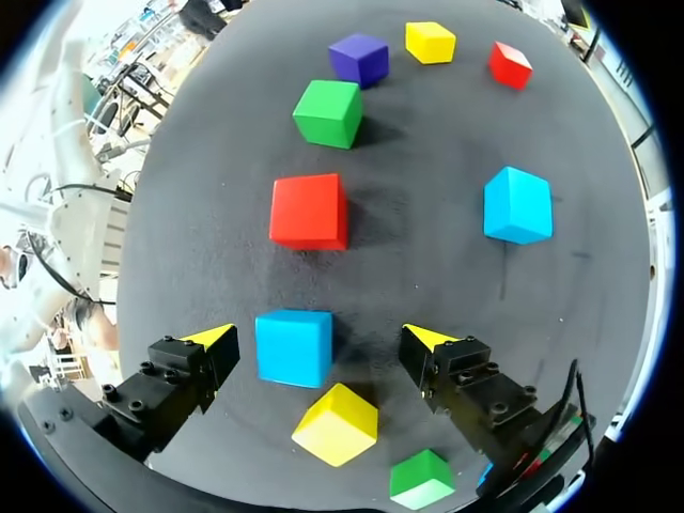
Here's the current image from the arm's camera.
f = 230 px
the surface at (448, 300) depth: 0.103 m.
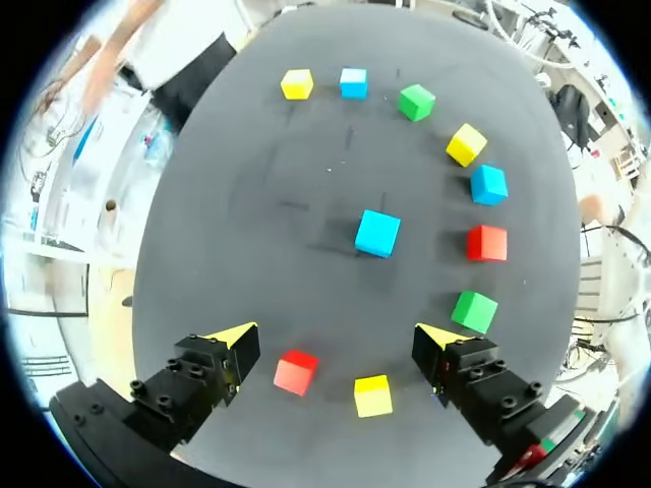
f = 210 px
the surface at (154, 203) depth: 0.249 m.
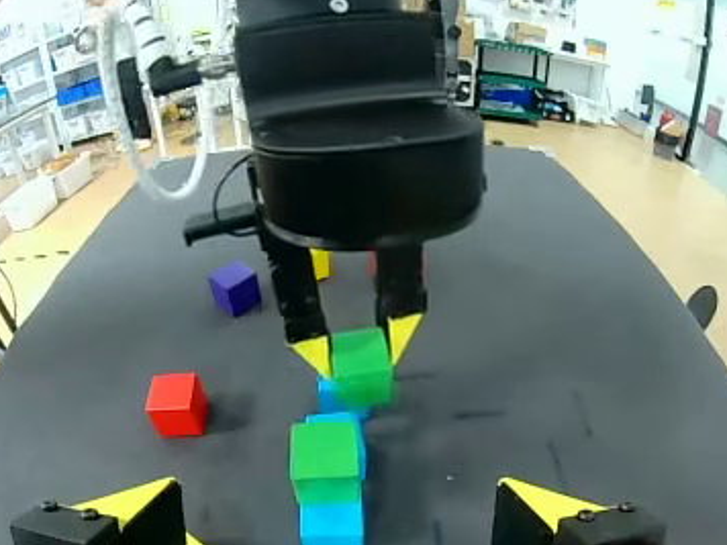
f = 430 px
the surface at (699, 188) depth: 2.861 m.
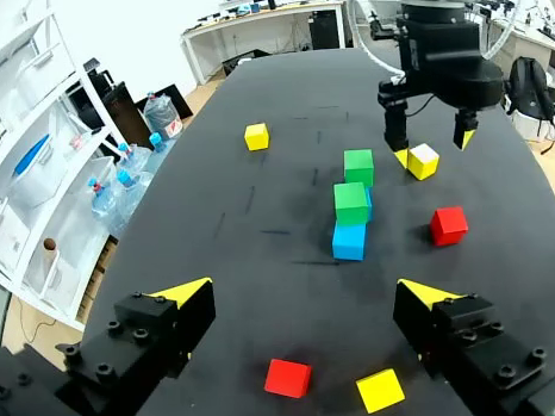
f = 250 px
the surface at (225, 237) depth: 0.306 m.
